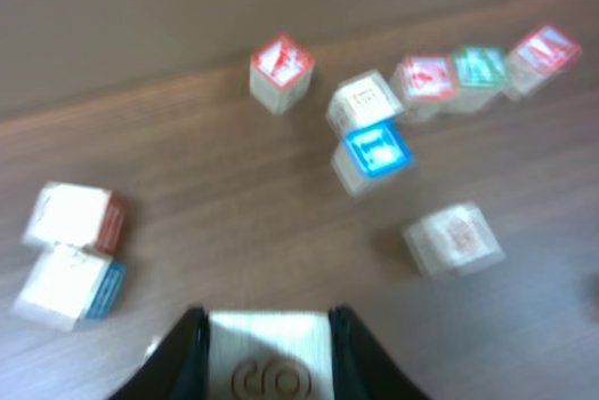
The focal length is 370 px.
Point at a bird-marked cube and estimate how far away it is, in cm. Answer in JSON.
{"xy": [281, 64], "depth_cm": 24.1}
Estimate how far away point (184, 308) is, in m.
0.217
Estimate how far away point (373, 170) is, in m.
0.218
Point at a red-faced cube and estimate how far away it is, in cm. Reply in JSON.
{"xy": [423, 80], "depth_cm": 24.5}
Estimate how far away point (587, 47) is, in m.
0.313
